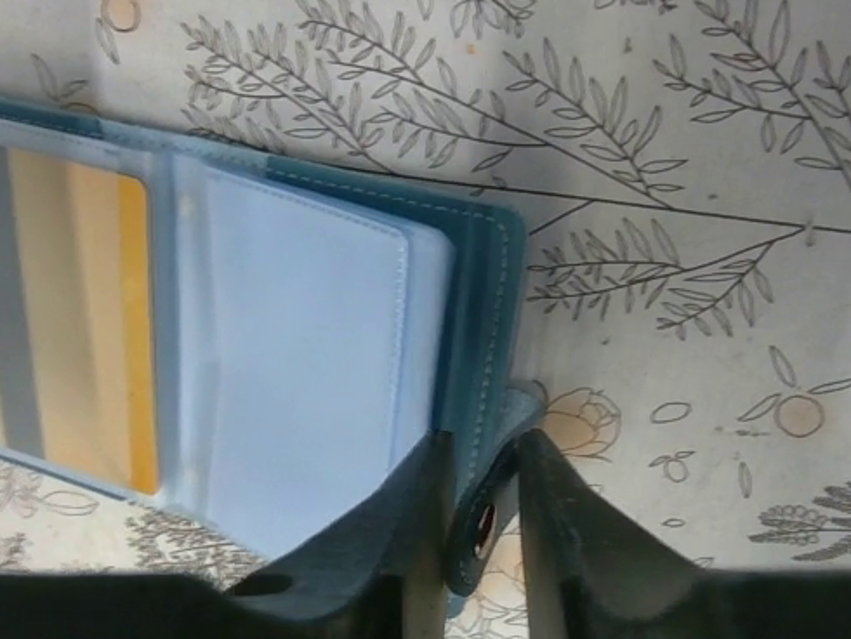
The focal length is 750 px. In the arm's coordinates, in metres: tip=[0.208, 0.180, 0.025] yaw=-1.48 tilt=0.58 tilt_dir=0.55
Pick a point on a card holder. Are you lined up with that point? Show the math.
Card holder: at (224, 311)
Spot straight below the gripper: (503, 419)
Gap right in the picture ≈ -0.063 m
Gap up in the picture ≈ 0.020 m
Picture right, in the arm's axes = (cos(yaw), sin(yaw)) = (cos(-1.48), sin(-1.48)) = (0.091, -0.996)
Picture up, in the arm's axes = (-sin(yaw), cos(yaw)) = (0.996, 0.091)
Move = gap right × picture right + gap up × picture up = -0.063 × (0.091, -0.996) + 0.020 × (0.996, 0.091) = (0.014, 0.065) m
Target = tip + move = (0.208, 0.180) + (0.014, 0.065) = (0.222, 0.245) m
Distance to move = √(0.014² + 0.065²) = 0.066 m
Lined up (within 0.02 m)? 0.066 ≥ 0.02, so no
